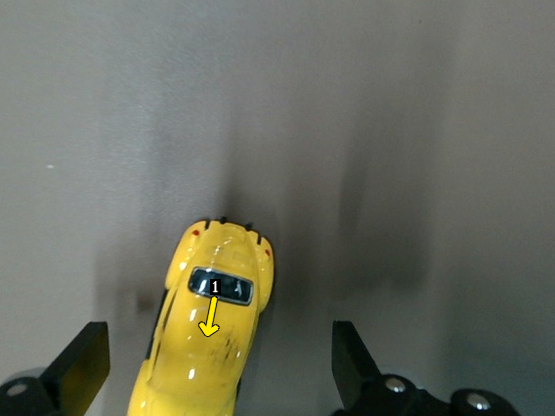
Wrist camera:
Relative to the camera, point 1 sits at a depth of 5.5 inches.
